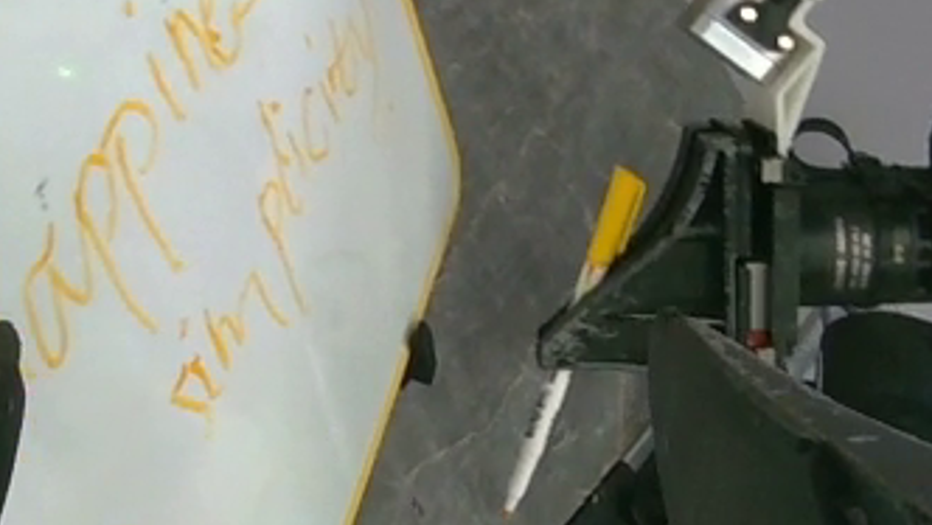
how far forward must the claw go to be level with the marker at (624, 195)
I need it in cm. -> 22.3 centimeters
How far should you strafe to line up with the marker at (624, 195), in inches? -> 4.8 inches to the right
